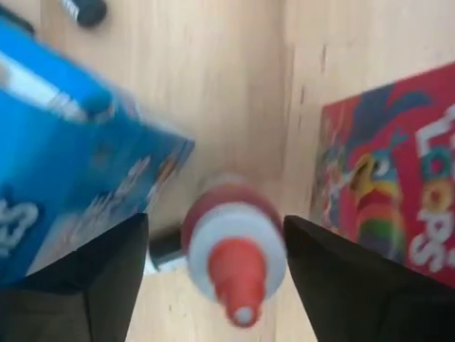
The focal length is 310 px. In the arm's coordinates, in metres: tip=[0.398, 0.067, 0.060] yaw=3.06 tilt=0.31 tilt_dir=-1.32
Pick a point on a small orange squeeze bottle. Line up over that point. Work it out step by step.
Small orange squeeze bottle: pixel (233, 247)
Spot straight below the gripper: (222, 224)
Error right in the image ≈ 0.003 m
Error up in the image ≈ 0.001 m
Image right, in the arm's axes = (cos(yaw), sin(yaw)) = (cos(3.06), sin(3.06)) = (-0.997, 0.082)
Image up, in the arm's axes = (-sin(yaw), cos(yaw)) = (-0.082, -0.997)
Move = error right × image right + error up × image up = 0.003 × (-0.997, 0.082) + 0.001 × (-0.082, -0.997) = (-0.003, -0.001) m
New position = tip + move = (0.398, 0.067) + (-0.003, -0.001) = (0.395, 0.066) m
Length of the move = √((-0.003)² + (-0.001)²) = 0.003 m
Lined up before the move (within 0.02 m)? 0.003 < 0.02, so yes
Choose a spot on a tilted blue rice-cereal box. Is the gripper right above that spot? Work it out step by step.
Tilted blue rice-cereal box: pixel (15, 171)
Spot straight below the gripper: (222, 224)
Error right in the image ≈ -0.033 m
Error up in the image ≈ 0.022 m
Image right, in the arm's axes = (cos(yaw), sin(yaw)) = (cos(3.06), sin(3.06)) = (-0.997, 0.082)
Image up, in the arm's axes = (-sin(yaw), cos(yaw)) = (-0.082, -0.997)
Move = error right × image right + error up × image up = -0.033 × (-0.997, 0.082) + 0.022 × (-0.082, -0.997) = (0.031, -0.025) m
New position = tip + move = (0.398, 0.067) + (0.031, -0.025) = (0.429, 0.042) m
Length of the move = √(0.031² + (-0.025)²) = 0.040 m
Lined up (within 0.02 m)? 0.040 ≥ 0.02, so no
